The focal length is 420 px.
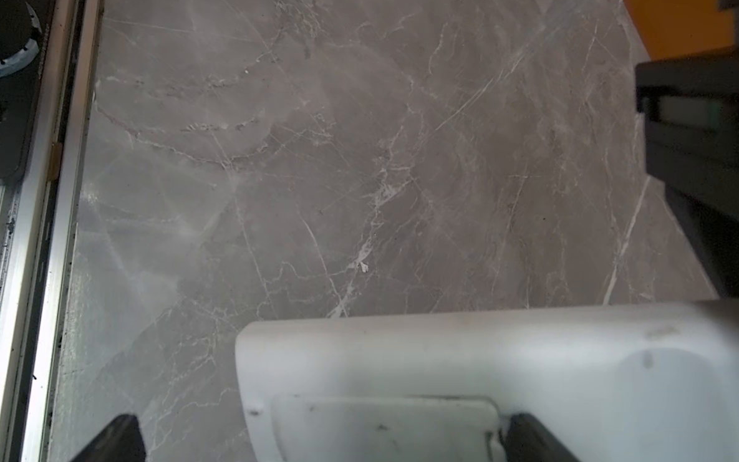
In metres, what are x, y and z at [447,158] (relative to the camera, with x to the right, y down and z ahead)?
(0.071, -0.066, 0.402)

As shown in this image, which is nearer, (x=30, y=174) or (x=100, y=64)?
(x=30, y=174)

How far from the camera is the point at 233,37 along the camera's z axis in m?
0.35

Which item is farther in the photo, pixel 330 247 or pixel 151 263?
pixel 330 247

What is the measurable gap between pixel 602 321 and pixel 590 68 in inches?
22.14

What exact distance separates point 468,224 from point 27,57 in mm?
359

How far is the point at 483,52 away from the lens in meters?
0.48

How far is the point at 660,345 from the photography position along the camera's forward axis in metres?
0.09

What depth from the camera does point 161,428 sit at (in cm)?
23.9

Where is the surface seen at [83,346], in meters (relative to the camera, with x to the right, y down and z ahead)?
(-0.166, 0.062, 0.233)

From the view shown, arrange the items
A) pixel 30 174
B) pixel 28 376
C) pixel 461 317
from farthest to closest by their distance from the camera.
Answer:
pixel 30 174 > pixel 28 376 > pixel 461 317

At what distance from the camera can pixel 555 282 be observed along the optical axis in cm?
40.6

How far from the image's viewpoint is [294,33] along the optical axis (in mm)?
376

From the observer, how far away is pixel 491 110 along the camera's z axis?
0.45 m

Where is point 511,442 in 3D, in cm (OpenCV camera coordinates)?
(3.0, 4.3, 9.9)

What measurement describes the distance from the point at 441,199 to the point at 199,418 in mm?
249

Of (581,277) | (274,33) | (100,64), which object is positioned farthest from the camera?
(581,277)

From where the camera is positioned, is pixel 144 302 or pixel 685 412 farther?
pixel 144 302

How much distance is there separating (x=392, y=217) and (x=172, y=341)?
0.614 feet

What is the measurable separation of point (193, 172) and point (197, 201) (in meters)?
0.02

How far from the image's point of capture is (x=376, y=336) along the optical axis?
0.369ft

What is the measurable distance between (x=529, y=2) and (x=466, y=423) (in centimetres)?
59.3

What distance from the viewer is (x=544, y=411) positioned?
101 mm
